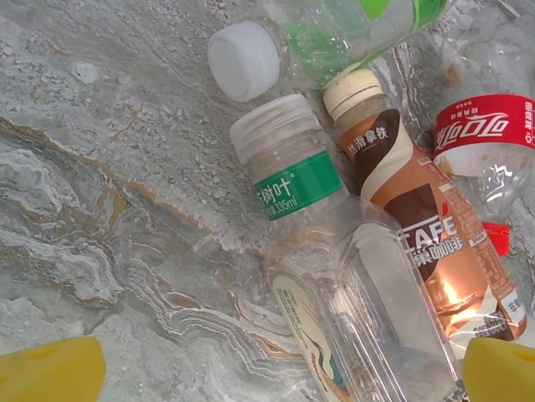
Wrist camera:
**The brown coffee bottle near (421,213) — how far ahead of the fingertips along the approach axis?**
3.9 inches.

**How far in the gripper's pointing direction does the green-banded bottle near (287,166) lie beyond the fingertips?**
3.2 inches.

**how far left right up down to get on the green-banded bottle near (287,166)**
Right by 0.1 inches, up by 1.0 inches.

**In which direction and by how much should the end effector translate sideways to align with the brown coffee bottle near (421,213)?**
Right by 2.7 inches.

